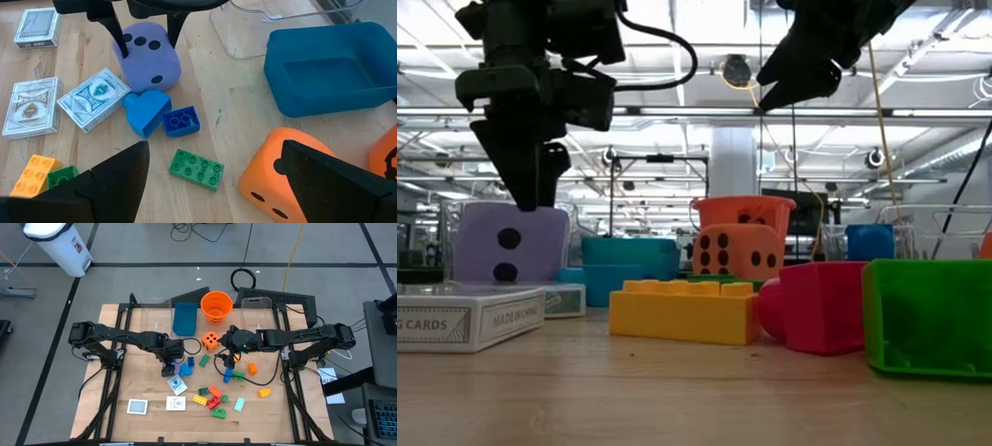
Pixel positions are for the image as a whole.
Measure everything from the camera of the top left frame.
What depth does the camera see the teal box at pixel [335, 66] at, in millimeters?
Somewhere near 406 mm.
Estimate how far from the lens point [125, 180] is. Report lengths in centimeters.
Somewhere near 7.7 cm.
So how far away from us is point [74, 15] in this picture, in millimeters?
461 mm from the camera.
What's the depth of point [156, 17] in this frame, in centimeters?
Its depth is about 46.2 cm.
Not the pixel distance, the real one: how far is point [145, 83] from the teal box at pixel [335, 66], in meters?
0.326 m or so.
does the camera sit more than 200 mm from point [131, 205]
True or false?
false
